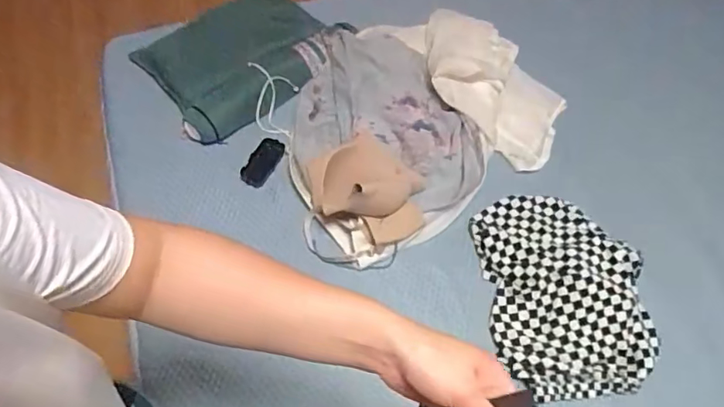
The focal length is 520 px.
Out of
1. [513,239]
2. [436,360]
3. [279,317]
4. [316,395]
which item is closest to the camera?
[436,360]

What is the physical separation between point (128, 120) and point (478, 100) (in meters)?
0.744

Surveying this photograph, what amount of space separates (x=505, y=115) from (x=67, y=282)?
0.948 metres

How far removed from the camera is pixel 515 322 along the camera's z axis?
3.103ft

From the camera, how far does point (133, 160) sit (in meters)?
1.087

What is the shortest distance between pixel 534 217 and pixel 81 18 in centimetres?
118.5

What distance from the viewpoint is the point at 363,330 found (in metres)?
0.384

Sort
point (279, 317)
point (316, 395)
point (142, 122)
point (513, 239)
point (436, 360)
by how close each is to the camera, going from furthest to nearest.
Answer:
point (142, 122), point (513, 239), point (316, 395), point (279, 317), point (436, 360)

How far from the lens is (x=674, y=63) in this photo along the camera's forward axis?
4.805 ft

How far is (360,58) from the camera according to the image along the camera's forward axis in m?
1.150

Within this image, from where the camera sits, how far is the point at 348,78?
1.151m

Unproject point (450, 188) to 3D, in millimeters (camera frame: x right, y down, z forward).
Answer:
(173, -29, 1021)

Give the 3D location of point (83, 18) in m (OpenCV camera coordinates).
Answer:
(-0.694, -0.462, 1.306)

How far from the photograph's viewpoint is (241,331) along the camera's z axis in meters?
0.411

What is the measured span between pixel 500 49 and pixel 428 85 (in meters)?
0.211

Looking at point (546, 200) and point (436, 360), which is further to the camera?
point (546, 200)

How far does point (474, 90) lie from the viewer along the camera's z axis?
109.0 cm

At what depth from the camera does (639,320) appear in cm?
93.1

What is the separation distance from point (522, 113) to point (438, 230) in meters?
0.324

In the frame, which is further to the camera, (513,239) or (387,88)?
(387,88)

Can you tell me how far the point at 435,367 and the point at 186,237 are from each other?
0.717 ft

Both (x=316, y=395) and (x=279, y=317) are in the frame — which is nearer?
(x=279, y=317)

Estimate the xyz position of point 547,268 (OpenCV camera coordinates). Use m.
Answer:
(0.343, 0.120, 0.969)
